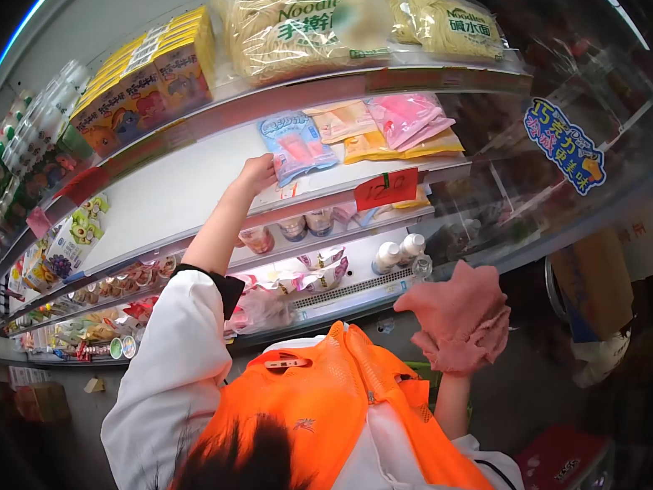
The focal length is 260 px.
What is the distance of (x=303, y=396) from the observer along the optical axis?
294mm

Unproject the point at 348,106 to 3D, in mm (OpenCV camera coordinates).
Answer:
(46, -331, 552)

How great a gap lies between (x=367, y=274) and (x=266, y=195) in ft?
2.109

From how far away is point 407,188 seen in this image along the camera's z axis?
1.833 ft

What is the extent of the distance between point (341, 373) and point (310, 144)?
1.532 ft

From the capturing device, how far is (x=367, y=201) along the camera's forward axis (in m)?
0.568

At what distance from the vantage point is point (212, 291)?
0.300 m

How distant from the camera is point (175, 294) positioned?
266 mm

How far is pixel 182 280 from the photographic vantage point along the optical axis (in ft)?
0.939

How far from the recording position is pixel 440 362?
1.044 ft

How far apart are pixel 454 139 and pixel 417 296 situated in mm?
388

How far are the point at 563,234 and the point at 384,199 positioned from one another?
16.53 inches

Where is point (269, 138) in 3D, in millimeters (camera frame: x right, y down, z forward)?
(-136, -246, 554)

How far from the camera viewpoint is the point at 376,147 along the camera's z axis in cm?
54.1

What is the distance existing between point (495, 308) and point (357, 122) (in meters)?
0.477

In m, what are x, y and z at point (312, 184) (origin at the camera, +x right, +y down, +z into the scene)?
(-0.031, -0.129, 0.540)

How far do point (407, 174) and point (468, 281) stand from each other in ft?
0.974

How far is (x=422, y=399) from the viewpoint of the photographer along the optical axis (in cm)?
42.5
